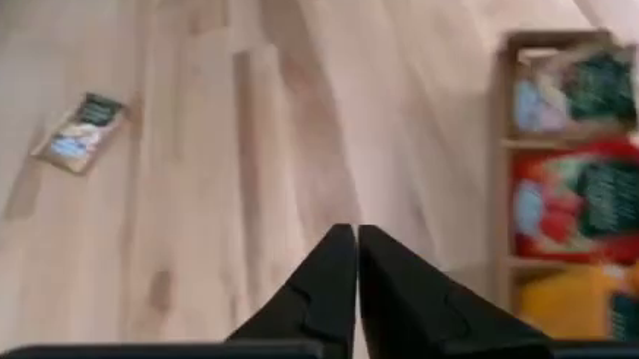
Question: From where this photo was taken, how far away is the spot at [201, 294]? Report lengths in cm.
Answer: Roughly 33.7 centimetres.

Question: Of the spot at [587, 209] and the spot at [201, 72], which one is farther from the camera?
Answer: The spot at [201, 72] is further away.

Question: camera to the spot at [202, 301] distance pls
Report lengths in cm.
Answer: The spot at [202, 301] sits about 33.4 centimetres away.

